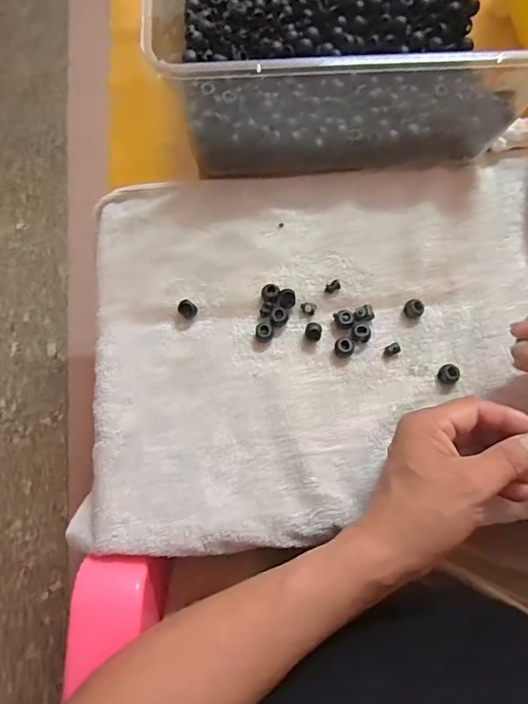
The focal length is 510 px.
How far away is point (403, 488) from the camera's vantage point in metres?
0.309

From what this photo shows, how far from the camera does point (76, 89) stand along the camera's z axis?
111.3 cm

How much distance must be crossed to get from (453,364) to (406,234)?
0.119m

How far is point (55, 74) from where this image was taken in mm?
1177

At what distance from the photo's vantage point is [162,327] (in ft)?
1.344

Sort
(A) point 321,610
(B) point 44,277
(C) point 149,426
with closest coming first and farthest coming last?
(A) point 321,610
(C) point 149,426
(B) point 44,277

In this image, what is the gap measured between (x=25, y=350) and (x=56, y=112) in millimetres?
563

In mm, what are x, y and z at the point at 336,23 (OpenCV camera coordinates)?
(68, -306, 464)

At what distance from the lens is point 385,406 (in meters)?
0.390

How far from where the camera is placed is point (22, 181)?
106.9cm

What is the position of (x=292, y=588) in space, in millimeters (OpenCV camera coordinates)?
(17, 139, 306)

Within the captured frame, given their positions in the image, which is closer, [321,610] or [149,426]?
[321,610]

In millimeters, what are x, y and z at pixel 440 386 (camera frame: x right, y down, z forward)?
(137, 27, 398)

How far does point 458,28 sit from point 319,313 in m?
0.296

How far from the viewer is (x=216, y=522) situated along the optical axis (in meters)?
0.366

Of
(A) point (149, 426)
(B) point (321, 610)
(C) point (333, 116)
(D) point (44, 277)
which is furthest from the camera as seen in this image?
(D) point (44, 277)

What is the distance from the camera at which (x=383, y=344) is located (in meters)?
0.406

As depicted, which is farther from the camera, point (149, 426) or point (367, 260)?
point (367, 260)

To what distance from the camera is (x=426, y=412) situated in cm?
33.8

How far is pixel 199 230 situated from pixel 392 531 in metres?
0.281

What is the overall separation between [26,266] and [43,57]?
604 mm

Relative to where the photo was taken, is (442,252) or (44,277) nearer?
(442,252)

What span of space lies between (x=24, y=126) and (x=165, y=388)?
1027 millimetres
